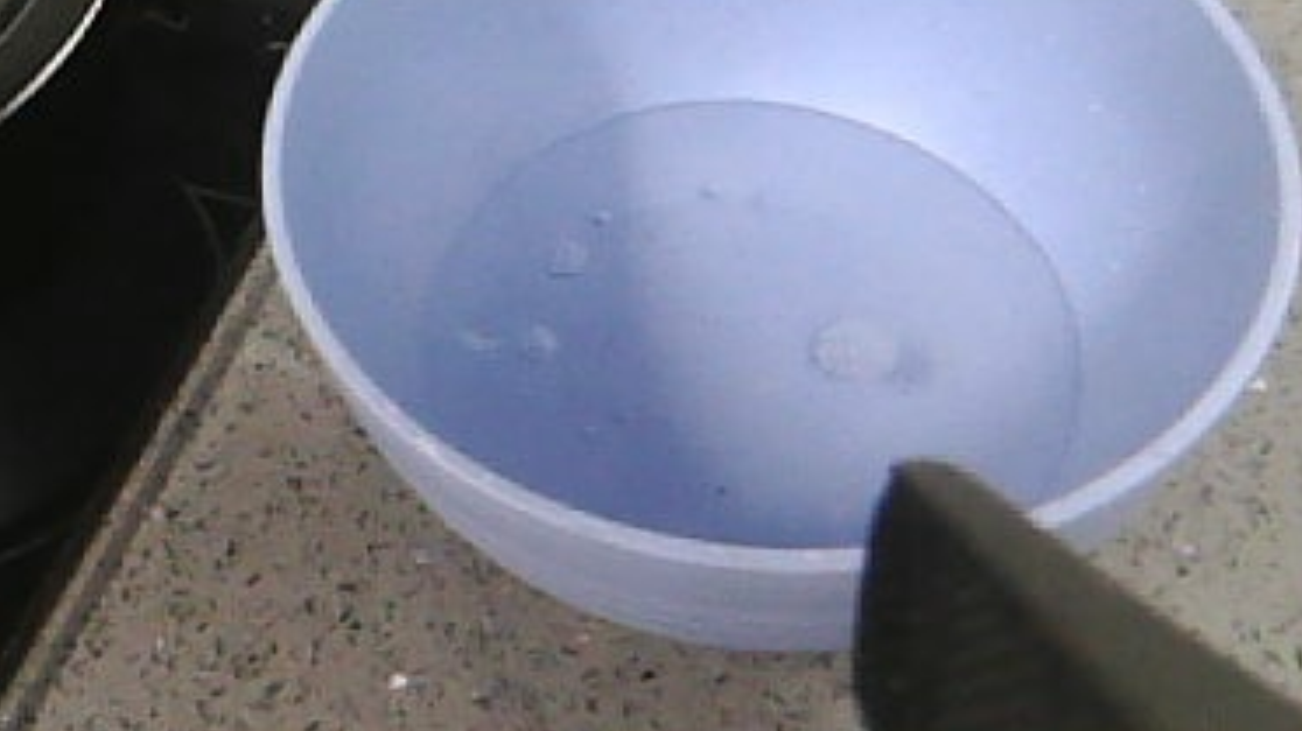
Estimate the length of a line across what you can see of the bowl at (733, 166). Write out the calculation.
Actual size ≈ 14.2 cm
Opposite edges: (345, 389), (1236, 25)
Size in pixels = sqrt((1236 - 345)^2 + (389 - 25)^2) = 962 px
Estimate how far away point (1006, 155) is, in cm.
29.6
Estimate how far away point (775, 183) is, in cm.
32.2
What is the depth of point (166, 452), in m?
0.31
